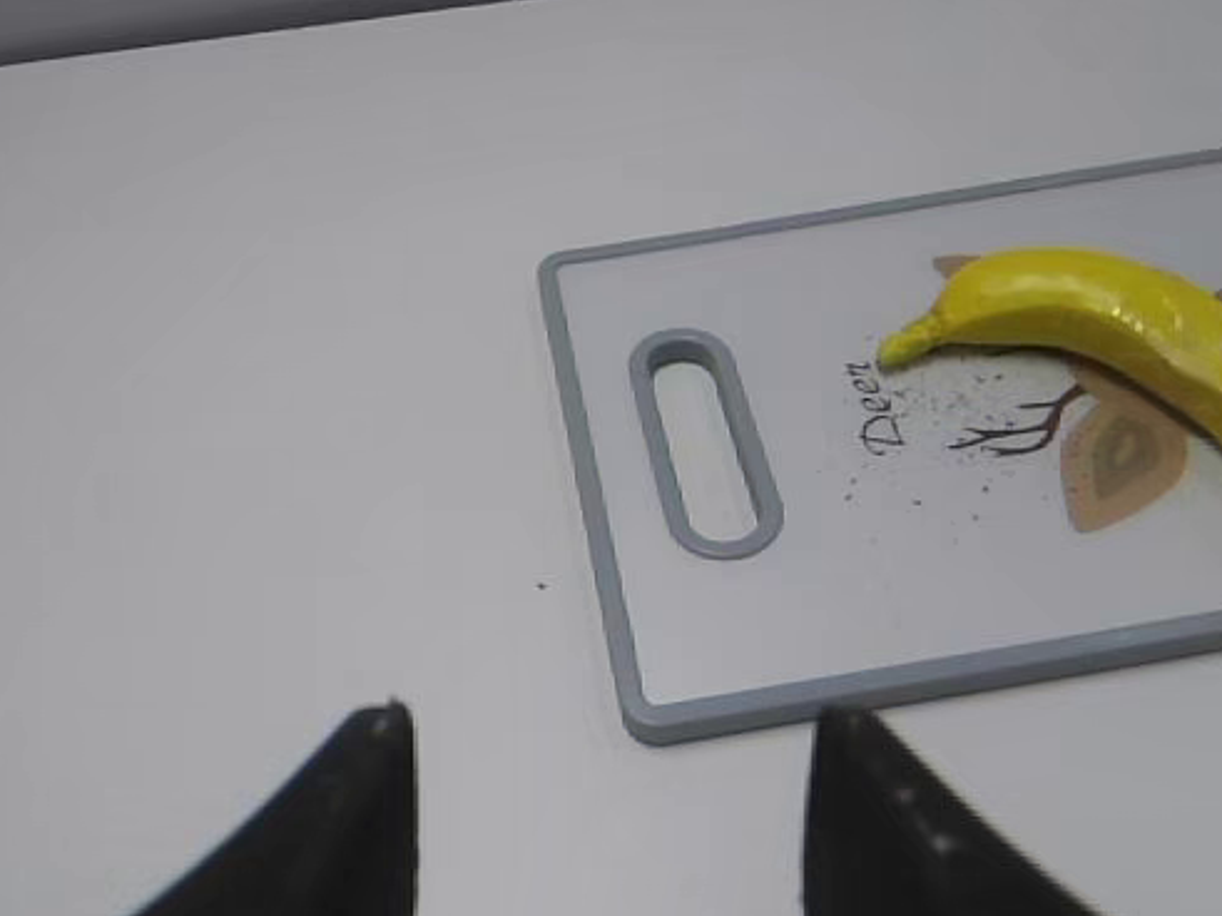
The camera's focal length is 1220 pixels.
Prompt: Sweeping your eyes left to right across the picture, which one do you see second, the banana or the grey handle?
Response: The banana

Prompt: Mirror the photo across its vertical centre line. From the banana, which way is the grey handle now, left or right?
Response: Right

